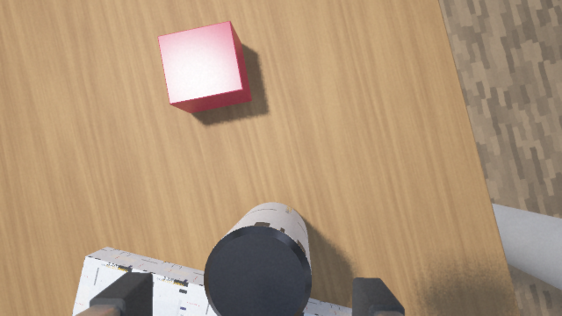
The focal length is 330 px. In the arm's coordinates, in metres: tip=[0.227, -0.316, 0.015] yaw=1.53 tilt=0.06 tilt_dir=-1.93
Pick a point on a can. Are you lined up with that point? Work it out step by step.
Can: at (261, 265)
Spot straight below the gripper: (273, 238)
Offset right in the picture ≈ -0.006 m
Offset up in the picture ≈ -0.016 m
Picture right, in the arm's axes = (cos(yaw), sin(yaw)) = (cos(1.53), sin(1.53)) = (0.041, 0.999)
Picture up, in the arm's axes = (-sin(yaw), cos(yaw)) = (-0.999, 0.041)
Move = offset right × picture right + offset up × picture up = -0.006 × (0.041, 0.999) + (-0.016) × (-0.999, 0.041) = (0.016, -0.007) m
Target = tip + move = (0.227, -0.316) + (0.016, -0.007) = (0.243, -0.323) m
Length of the move = √(0.016² + (-0.007)²) = 0.017 m
Lined up (within 0.02 m)? 0.017 < 0.02, so yes
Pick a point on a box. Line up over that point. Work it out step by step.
Box: at (205, 68)
Spot straight below the gripper: (273, 238)
Offset right in the picture ≈ -0.064 m
Offset up in the picture ≈ 0.121 m
Picture right, in the arm's axes = (cos(yaw), sin(yaw)) = (cos(1.53), sin(1.53)) = (0.041, 0.999)
Picture up, in the arm's axes = (-sin(yaw), cos(yaw)) = (-0.999, 0.041)
Move = offset right × picture right + offset up × picture up = -0.064 × (0.041, 0.999) + 0.121 × (-0.999, 0.041) = (-0.124, -0.059) m
Target = tip + move = (0.227, -0.316) + (-0.124, -0.059) = (0.103, -0.375) m
Length of the move = √((-0.124)² + (-0.059)²) = 0.137 m
Lined up before the move (within 0.02 m)? 0.137 ≥ 0.02, so no
